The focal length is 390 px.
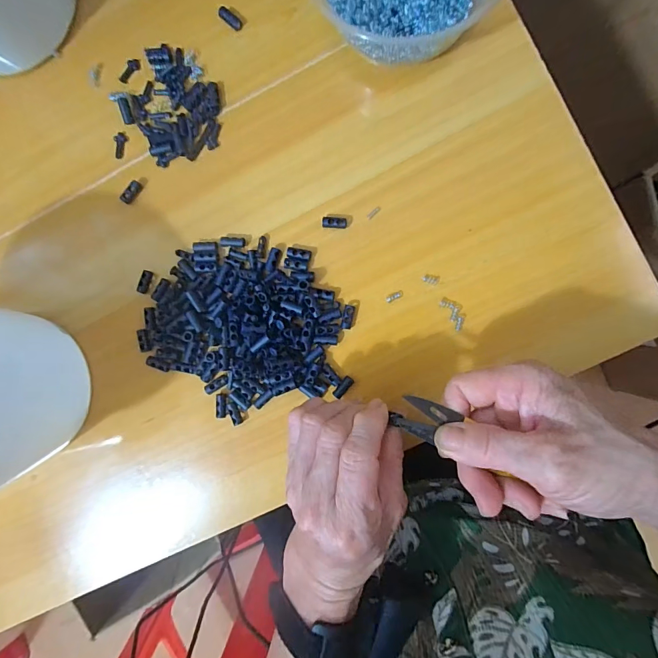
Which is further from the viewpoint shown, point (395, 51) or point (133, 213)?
point (133, 213)

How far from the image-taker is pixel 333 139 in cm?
29.6

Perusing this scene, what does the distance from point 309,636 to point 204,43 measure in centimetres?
42.5

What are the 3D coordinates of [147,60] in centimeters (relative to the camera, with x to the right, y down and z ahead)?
(-14.4, -21.3, 30.6)

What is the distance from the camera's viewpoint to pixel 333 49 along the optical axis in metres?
0.292

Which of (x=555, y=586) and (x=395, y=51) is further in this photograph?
(x=395, y=51)

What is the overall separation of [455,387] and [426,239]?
11.7 cm

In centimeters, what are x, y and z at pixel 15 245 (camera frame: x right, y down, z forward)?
(-26.1, -7.0, 32.4)

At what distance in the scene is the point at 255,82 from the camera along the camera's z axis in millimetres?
302

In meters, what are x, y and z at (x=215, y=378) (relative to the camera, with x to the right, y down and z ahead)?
(-0.089, 0.038, 0.306)

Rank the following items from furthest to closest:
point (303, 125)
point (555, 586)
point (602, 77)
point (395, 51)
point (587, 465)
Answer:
point (602, 77) > point (303, 125) > point (395, 51) > point (555, 586) > point (587, 465)

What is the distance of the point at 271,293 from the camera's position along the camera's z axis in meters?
0.295

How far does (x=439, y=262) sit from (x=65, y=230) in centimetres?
30.1

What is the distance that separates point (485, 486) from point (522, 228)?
18.3 centimetres

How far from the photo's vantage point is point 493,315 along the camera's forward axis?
0.942 feet

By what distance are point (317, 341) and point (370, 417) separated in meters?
0.086

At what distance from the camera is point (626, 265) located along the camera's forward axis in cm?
27.4

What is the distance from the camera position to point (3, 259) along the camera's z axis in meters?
0.328

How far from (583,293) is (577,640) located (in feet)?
0.677

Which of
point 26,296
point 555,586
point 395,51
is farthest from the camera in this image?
point 26,296

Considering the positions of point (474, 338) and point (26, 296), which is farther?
point (26, 296)

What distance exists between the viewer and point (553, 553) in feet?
0.875

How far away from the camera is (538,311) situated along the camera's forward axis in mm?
283
